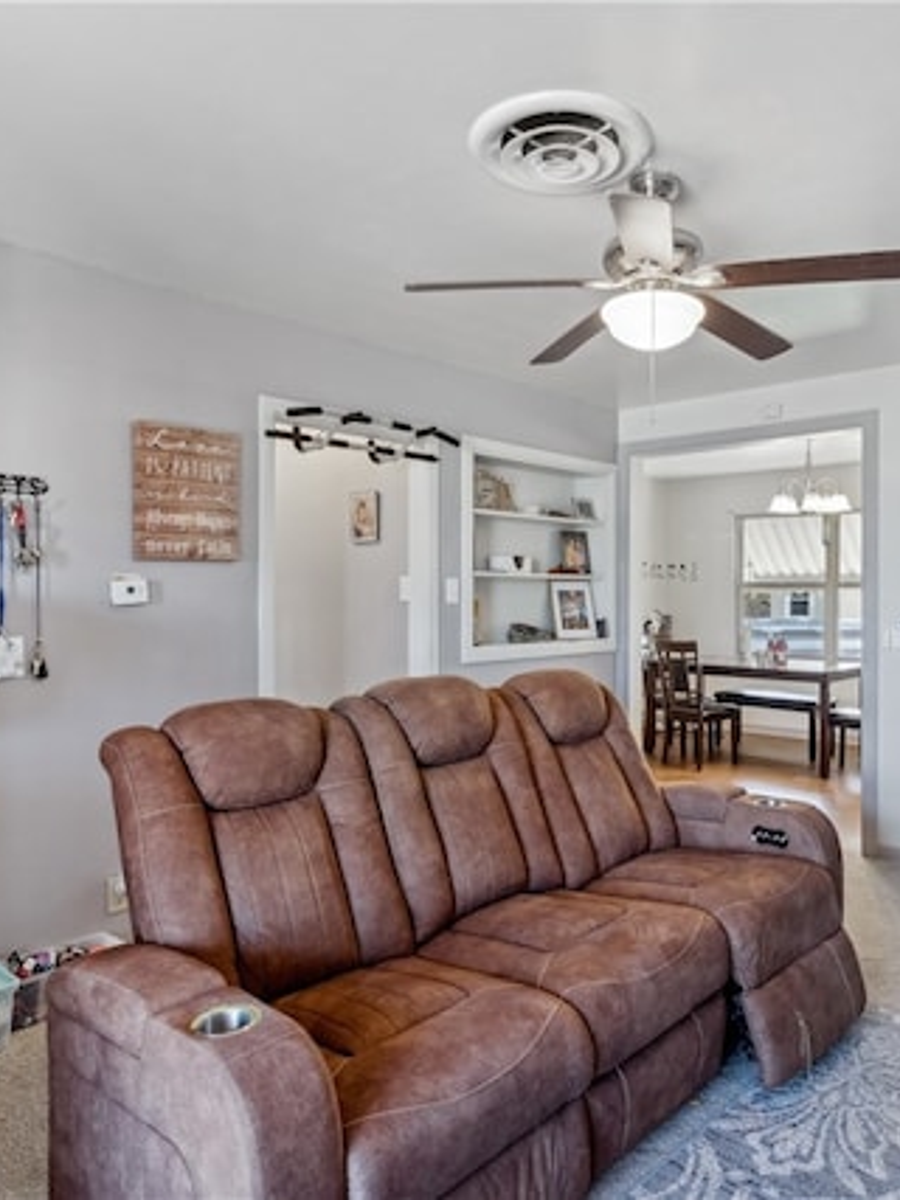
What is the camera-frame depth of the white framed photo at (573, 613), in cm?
548.8
